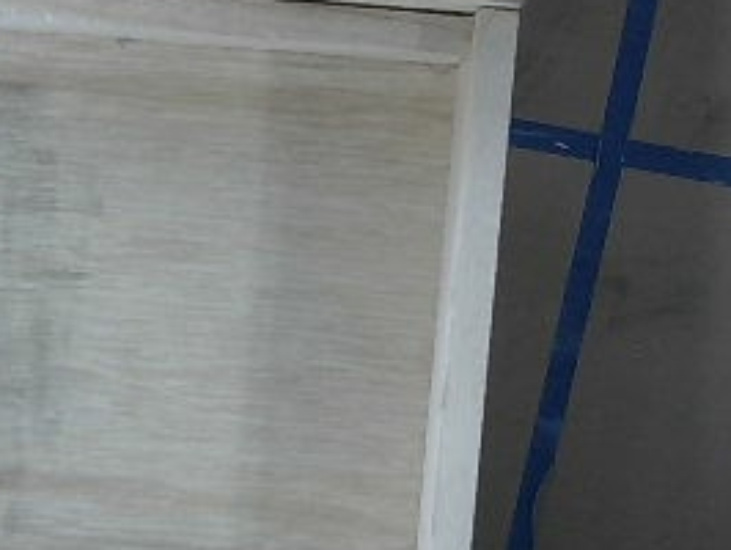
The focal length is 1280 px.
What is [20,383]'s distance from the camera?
1.126 feet

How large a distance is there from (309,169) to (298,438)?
0.237ft

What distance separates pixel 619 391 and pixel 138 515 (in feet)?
0.620

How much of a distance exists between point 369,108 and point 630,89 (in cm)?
13.0

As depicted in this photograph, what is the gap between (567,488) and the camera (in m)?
0.468

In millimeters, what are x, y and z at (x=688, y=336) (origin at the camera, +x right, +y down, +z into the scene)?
(114, 22, 452)

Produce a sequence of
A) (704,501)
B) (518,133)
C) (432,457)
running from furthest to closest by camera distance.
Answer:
1. (704,501)
2. (518,133)
3. (432,457)

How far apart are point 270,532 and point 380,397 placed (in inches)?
1.84

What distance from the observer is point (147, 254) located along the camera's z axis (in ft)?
1.117

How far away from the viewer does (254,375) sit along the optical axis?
34.4cm

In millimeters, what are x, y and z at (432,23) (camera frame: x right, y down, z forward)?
(16, -59, 297)

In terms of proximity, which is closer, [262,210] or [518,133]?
[262,210]

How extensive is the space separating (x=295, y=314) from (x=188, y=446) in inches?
1.79

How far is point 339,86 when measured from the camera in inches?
13.26

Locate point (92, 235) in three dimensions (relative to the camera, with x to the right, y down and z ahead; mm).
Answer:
(-73, -11, 340)

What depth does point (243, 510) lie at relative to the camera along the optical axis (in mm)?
347

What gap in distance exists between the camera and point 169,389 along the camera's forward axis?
344 millimetres

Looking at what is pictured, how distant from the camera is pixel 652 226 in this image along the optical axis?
17.42 inches

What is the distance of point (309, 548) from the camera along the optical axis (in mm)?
349

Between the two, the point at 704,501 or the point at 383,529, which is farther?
the point at 704,501

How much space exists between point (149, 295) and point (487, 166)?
10.3 cm

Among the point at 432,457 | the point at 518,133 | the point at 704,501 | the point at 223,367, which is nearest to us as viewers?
the point at 432,457

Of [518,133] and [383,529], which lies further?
[518,133]
